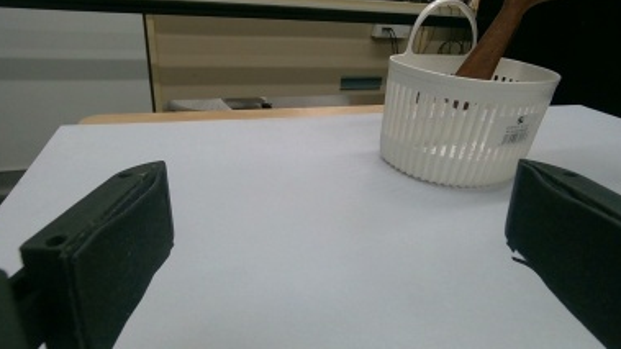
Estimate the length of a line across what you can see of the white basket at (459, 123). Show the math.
Physical size ≈ 14.4 cm
Edge pixels: (390, 66), (534, 137)
Apparent size = sqrt((534 - 390)^2 + (137 - 66)^2) = 161 px
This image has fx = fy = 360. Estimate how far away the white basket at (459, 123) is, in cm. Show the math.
Depth = focal length * physical size / apparent size = 360 * 14.4 / 161 = 32.2 cm
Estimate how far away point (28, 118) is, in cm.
123.2
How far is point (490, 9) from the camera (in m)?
1.206
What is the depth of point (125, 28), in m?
1.232
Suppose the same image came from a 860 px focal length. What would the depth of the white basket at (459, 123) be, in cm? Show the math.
Depth = focal length * physical size / apparent size = 860 * 14.4 / 161 = 76.9 cm
